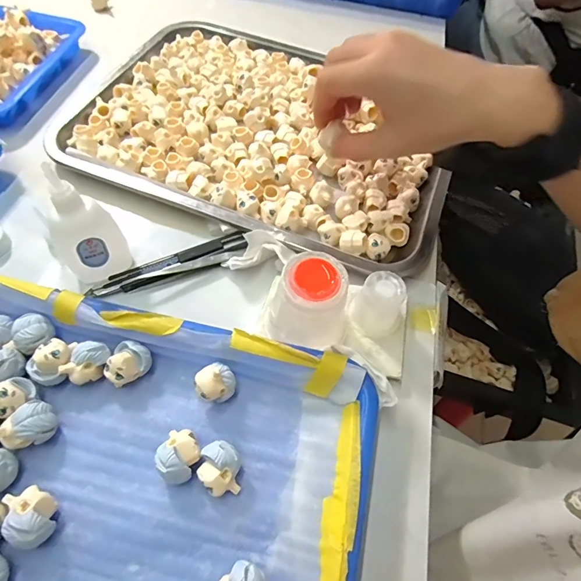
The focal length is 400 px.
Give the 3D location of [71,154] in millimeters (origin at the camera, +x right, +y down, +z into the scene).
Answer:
(-190, -118, 345)

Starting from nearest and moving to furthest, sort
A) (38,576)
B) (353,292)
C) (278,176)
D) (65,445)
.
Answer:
(38,576) < (65,445) < (353,292) < (278,176)

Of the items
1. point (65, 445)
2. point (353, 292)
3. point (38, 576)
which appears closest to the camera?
point (38, 576)

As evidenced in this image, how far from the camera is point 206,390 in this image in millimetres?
239

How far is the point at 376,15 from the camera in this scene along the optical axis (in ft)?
1.757

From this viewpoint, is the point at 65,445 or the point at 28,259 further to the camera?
the point at 28,259

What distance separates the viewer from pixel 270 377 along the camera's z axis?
26.2cm

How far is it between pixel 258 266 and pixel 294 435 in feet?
0.432

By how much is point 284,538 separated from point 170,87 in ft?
1.318

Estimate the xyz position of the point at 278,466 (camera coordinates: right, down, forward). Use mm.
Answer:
(-7, 106, 241)

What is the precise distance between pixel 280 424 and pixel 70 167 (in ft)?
0.919

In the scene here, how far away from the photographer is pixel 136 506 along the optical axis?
221 mm

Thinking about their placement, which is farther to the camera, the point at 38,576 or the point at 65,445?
the point at 65,445

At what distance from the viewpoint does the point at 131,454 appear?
23.7 cm

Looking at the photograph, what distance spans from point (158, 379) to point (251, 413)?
0.216ft

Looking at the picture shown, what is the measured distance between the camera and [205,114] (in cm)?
38.6

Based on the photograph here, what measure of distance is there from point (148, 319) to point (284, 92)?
11.05 inches

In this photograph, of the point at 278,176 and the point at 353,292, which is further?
the point at 278,176

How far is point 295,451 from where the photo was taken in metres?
0.245

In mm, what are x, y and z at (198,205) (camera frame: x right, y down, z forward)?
(-75, -69, 325)

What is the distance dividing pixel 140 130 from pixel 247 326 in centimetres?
21.7

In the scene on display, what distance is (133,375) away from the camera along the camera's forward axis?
25.1cm

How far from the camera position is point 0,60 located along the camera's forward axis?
394 mm
